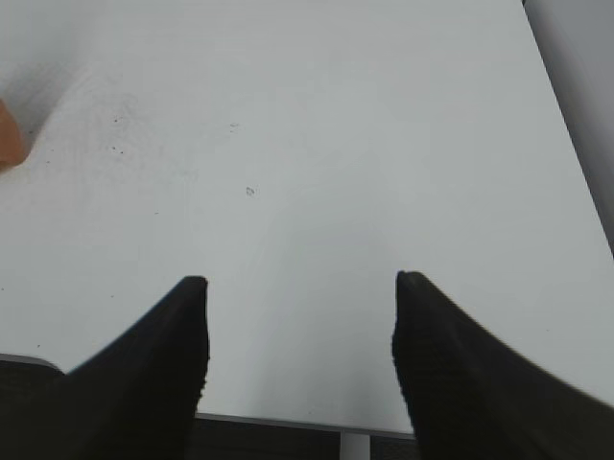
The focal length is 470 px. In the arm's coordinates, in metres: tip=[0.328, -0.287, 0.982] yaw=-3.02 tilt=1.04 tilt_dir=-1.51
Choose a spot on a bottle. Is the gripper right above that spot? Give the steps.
Bottle: at (8, 139)
Where the gripper would land: (260, 450)
Error right in the image ≈ -0.215 m
Error up in the image ≈ 0.226 m
Image right, in the arm's axes = (cos(yaw), sin(yaw)) = (cos(-3.02), sin(-3.02)) = (-0.993, -0.121)
Image up, in the arm's axes = (-sin(yaw), cos(yaw)) = (0.121, -0.993)
Move = error right × image right + error up × image up = -0.215 × (-0.993, -0.121) + 0.226 × (0.121, -0.993) = (0.241, -0.198) m
Goal = tip + move = (0.328, -0.287) + (0.241, -0.198) = (0.569, -0.485) m
Length of the move = √(0.241² + (-0.198)²) = 0.312 m
Lined up (within 0.02 m)? 0.312 ≥ 0.02, so no
